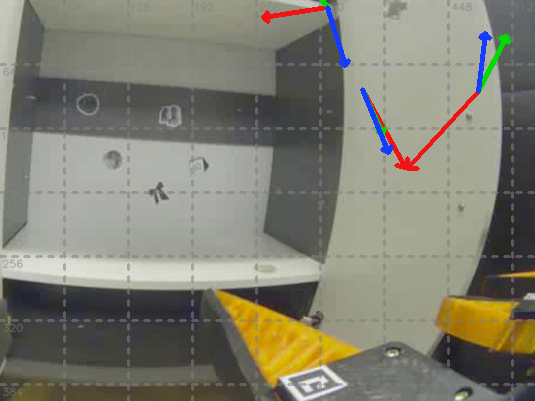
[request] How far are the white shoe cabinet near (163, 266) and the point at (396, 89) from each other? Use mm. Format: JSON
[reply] {"value_mm": 390}
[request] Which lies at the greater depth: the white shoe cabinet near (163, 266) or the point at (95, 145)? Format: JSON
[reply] {"value": "point at (95, 145)"}
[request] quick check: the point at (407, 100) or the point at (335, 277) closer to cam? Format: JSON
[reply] {"value": "point at (407, 100)"}
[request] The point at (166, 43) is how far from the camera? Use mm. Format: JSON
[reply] {"value_mm": 601}
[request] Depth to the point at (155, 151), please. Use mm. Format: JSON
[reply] {"value_mm": 633}
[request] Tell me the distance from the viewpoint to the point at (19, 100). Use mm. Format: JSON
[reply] {"value_mm": 404}
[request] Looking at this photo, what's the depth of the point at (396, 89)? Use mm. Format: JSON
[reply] {"value_mm": 435}
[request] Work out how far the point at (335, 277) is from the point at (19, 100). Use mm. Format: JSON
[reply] {"value_mm": 548}
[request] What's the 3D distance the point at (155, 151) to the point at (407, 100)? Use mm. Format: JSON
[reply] {"value_mm": 438}
